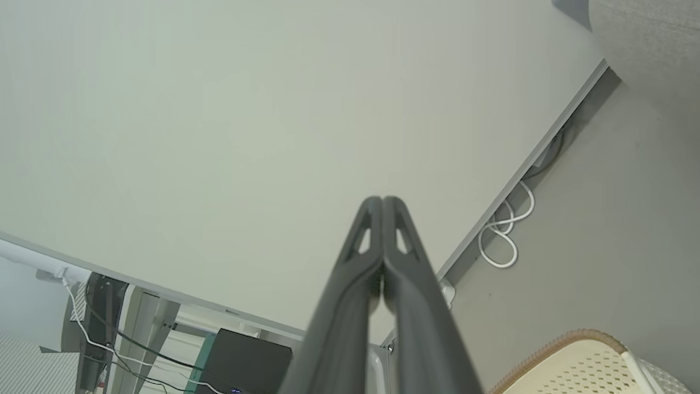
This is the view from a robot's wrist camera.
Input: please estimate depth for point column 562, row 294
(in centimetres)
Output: Roughly 60.1 centimetres.
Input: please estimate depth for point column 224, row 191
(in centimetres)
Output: Roughly 76.7 centimetres.
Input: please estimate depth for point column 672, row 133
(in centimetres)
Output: Roughly 50.7 centimetres.
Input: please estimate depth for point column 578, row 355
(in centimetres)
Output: Roughly 40.7 centimetres.
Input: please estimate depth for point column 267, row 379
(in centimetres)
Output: Roughly 199.0 centimetres.
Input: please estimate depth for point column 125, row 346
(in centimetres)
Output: Roughly 114.6 centimetres.
